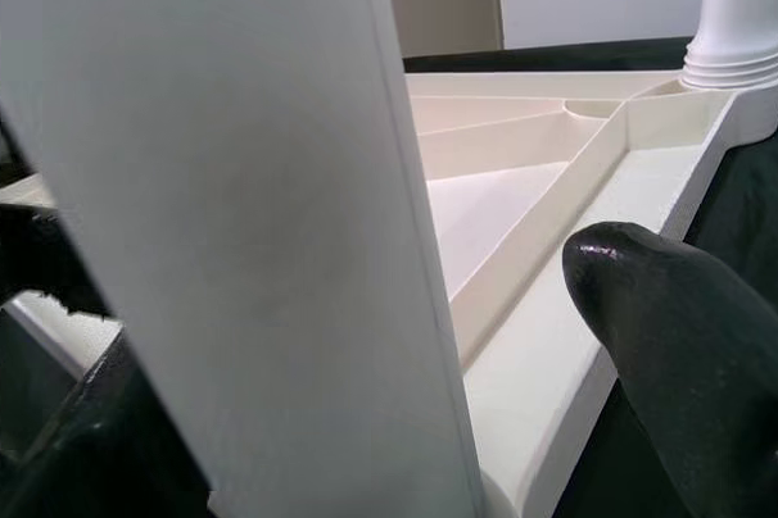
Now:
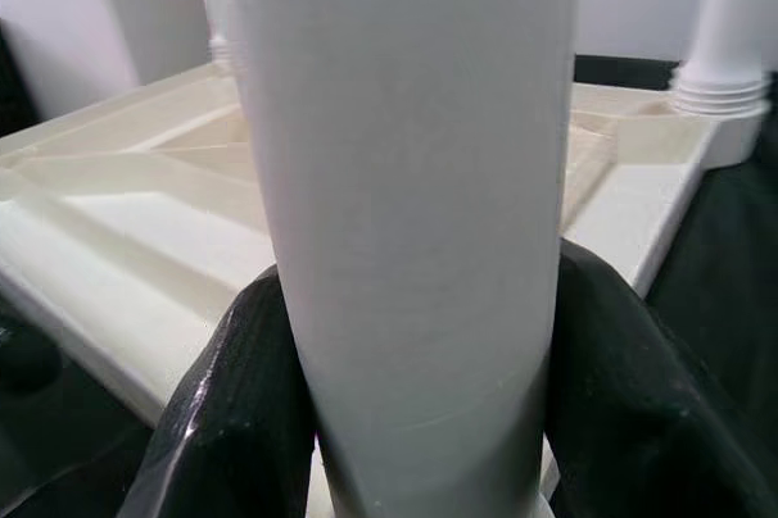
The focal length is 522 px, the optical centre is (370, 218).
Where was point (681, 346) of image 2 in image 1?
on the gripper
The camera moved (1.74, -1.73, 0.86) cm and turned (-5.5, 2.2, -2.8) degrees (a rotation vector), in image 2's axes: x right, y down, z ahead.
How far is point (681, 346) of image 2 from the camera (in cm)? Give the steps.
In image 1: it moves with the camera, so can't triangulate
Estimated depth ~ 6.1 cm
